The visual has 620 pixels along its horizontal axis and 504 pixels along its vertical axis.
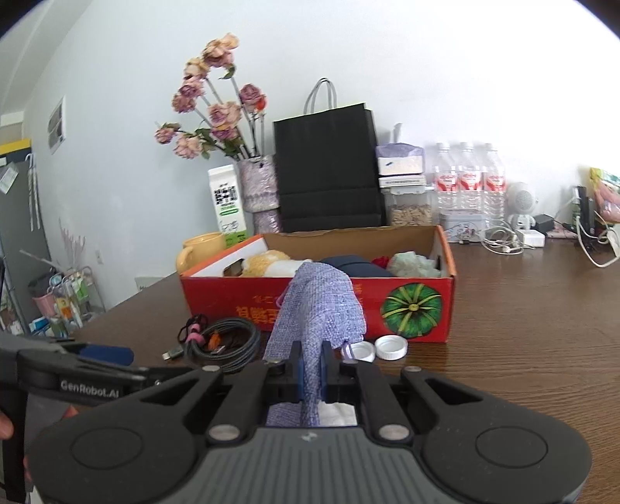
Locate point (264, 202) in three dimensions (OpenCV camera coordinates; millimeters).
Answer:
(-122, -205, 738)

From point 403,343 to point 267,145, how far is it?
28.70 inches

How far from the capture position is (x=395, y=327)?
27.2cm

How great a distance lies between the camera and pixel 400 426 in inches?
2.27

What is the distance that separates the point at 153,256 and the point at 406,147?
3.691 feet

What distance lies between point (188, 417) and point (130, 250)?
1468mm

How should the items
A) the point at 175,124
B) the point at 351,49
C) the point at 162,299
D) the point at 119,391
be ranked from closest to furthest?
1. the point at 119,391
2. the point at 162,299
3. the point at 351,49
4. the point at 175,124

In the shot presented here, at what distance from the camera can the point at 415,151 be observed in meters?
0.54

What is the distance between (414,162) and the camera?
1.812 feet

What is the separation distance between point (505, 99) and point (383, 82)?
1.082 feet

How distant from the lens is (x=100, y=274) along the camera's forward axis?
57.37 inches

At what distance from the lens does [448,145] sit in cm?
59.2

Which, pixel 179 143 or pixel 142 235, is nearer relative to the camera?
pixel 179 143

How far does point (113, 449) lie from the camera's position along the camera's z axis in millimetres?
42

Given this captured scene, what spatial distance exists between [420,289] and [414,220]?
1.344 ft

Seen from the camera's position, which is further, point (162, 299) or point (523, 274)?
point (162, 299)

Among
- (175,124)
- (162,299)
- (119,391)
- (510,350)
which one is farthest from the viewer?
(175,124)

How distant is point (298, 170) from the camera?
683 millimetres

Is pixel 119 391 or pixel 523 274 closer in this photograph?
pixel 119 391

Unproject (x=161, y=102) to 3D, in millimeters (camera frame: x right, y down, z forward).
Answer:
(-590, -700, 868)

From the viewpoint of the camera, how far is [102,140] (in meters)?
1.07

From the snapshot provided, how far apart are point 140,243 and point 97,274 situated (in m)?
0.66

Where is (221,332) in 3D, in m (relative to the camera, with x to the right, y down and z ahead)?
(-0.107, 0.063, 0.333)
